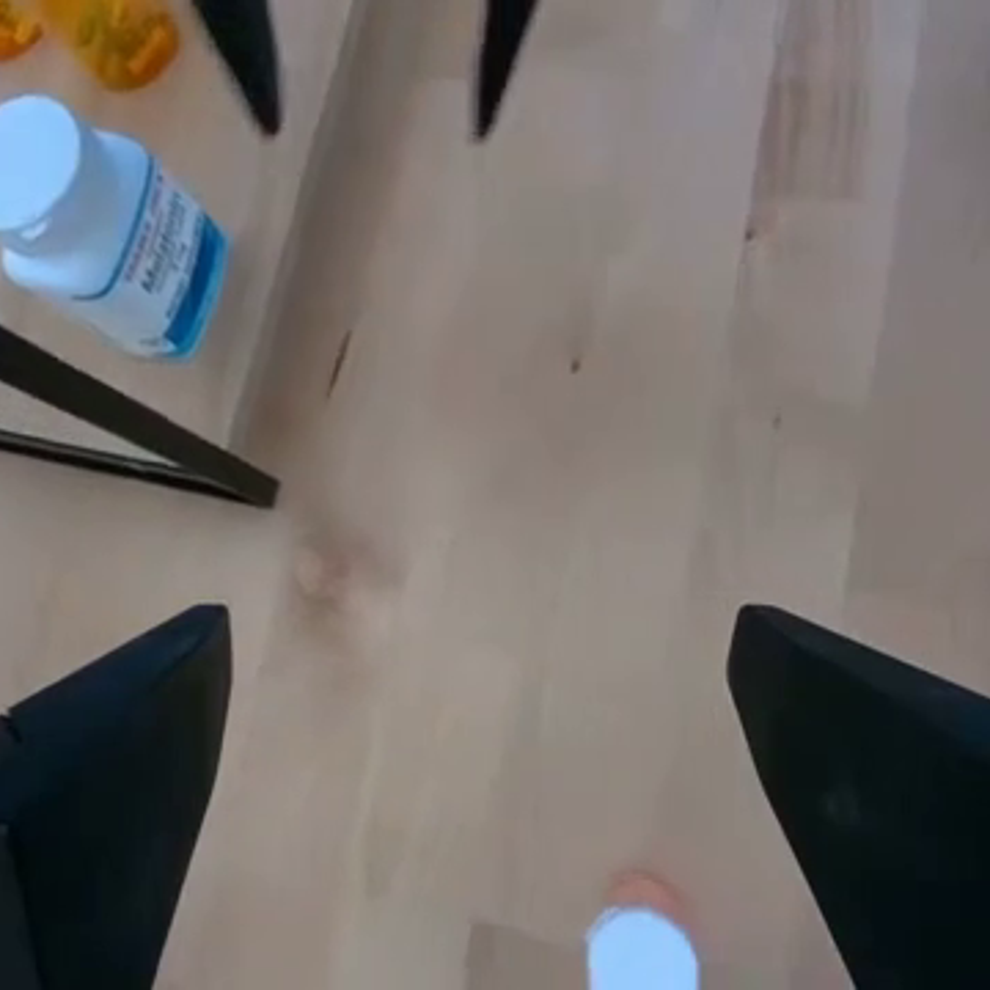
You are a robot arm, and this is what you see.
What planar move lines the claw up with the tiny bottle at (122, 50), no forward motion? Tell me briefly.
11.1 centimeters to the left and 10.1 centimeters up.

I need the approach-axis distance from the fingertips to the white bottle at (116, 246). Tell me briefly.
16.5 centimeters more.

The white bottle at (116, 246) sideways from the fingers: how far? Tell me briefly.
It comes to 9.0 centimeters to the left.

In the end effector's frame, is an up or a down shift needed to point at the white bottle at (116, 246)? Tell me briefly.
You'd move up.

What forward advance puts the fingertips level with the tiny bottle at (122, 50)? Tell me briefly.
About 26.4 centimeters, forward only.

